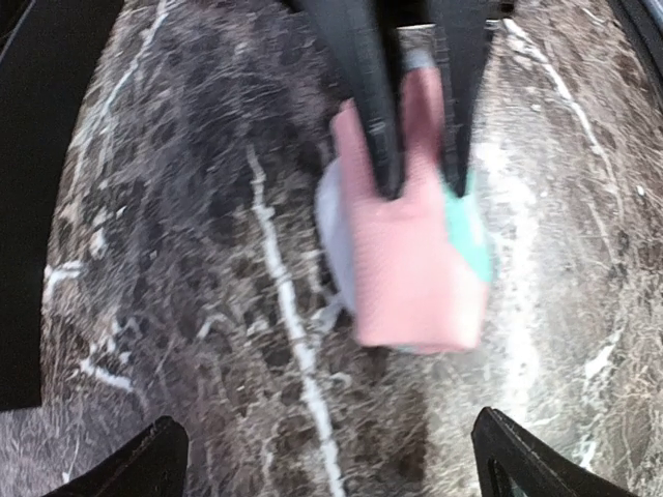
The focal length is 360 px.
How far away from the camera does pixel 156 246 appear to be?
0.527 ft

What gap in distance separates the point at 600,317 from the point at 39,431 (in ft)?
1.01

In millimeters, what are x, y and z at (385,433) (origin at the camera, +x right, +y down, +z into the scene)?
(25, 73, 128)

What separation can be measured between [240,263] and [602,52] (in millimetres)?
244

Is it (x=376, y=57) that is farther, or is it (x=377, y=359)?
(x=377, y=359)

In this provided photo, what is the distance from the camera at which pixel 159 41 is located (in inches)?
7.71

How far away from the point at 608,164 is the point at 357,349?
0.15 metres

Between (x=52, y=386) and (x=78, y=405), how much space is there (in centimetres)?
2.5

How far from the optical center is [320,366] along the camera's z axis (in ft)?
0.45

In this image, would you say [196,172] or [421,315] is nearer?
[421,315]

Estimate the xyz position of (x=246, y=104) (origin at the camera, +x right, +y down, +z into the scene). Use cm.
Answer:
(-4.0, -7.5, 17.0)

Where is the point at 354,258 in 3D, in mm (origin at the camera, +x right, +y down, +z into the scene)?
(10, 3, 113)

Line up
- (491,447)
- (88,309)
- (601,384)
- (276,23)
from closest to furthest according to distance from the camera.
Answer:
(491,447)
(601,384)
(88,309)
(276,23)

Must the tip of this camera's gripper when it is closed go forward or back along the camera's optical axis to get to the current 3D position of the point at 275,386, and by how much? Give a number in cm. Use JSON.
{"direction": "forward", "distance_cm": 4.6}

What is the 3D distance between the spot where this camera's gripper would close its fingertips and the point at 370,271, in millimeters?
51

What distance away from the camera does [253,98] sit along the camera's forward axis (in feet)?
0.56

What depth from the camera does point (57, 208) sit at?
0.18 m

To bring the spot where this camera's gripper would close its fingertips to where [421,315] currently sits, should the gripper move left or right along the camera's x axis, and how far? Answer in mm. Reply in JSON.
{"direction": "right", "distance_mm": 26}

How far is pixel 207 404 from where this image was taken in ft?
0.46

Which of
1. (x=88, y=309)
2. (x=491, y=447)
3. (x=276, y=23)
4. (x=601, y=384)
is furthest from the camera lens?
(x=276, y=23)

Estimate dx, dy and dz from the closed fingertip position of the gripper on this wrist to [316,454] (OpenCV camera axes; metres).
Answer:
(-0.005, 0.030, 0.037)

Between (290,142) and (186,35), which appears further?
(186,35)

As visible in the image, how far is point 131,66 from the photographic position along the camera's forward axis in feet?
0.64

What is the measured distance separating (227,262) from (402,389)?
0.300ft

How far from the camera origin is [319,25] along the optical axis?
0.281 ft

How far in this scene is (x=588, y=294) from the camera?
12.6cm

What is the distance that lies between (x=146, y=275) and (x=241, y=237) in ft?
0.17
